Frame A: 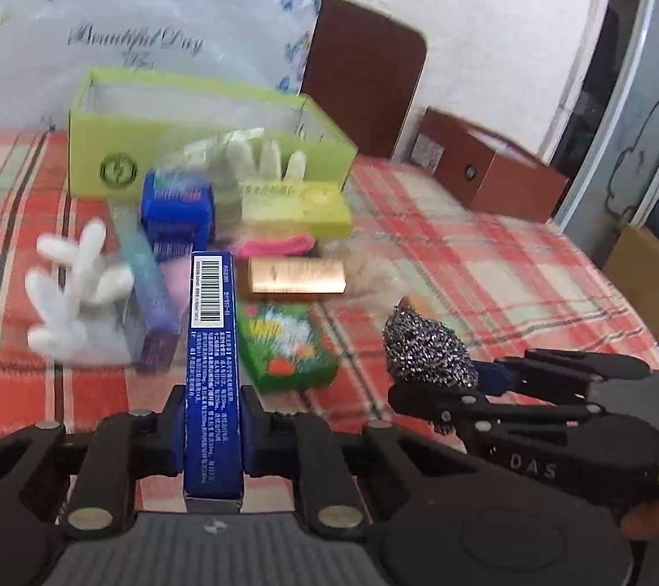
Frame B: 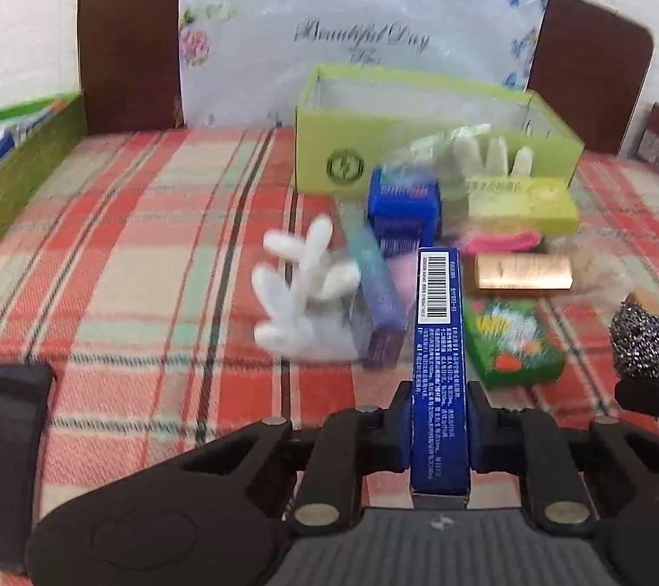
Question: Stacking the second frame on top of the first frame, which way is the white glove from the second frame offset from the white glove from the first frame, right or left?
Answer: Right

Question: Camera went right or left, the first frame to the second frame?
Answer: Left

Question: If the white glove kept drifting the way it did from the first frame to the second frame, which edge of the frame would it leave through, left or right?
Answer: Right

